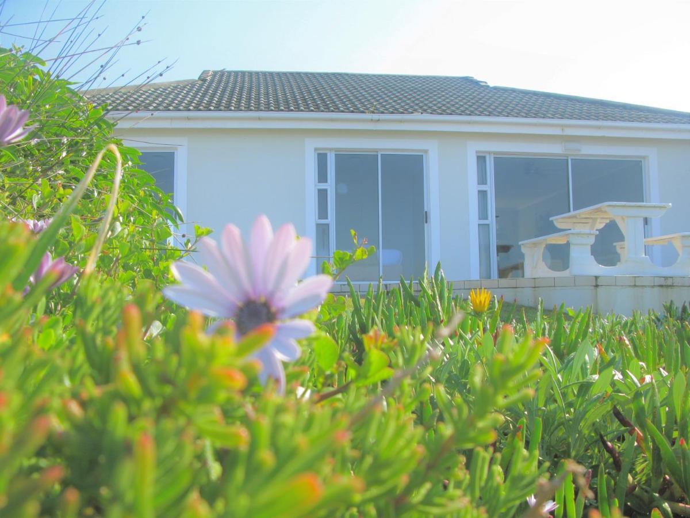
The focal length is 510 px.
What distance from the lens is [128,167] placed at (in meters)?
2.80

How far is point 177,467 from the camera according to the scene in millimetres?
271

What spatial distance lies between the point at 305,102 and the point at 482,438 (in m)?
11.3

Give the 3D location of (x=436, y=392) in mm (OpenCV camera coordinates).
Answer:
(108, 156, 599)

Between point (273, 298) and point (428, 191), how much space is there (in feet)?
32.6

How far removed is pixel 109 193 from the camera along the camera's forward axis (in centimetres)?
190

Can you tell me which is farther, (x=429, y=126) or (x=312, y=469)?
(x=429, y=126)

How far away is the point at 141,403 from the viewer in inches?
12.2

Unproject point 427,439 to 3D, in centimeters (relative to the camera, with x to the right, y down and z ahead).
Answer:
(9, 19, 55)

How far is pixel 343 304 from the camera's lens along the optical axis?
1.07m

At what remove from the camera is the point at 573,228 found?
32.0ft

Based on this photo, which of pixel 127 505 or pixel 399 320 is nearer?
pixel 127 505

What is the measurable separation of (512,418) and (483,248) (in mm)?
9677

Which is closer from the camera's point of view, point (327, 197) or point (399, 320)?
point (399, 320)

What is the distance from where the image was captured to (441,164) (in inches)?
401

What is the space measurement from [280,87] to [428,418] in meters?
13.6

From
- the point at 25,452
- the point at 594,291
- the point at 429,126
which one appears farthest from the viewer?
the point at 429,126

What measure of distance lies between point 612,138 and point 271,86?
8.26 metres

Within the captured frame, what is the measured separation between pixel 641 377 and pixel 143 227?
1.85 meters

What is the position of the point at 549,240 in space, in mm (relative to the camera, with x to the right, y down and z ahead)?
(3562, -325, 8875)

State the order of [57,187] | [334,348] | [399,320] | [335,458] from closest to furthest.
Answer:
1. [335,458]
2. [334,348]
3. [399,320]
4. [57,187]

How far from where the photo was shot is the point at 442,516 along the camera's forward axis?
463 millimetres

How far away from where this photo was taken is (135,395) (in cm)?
30
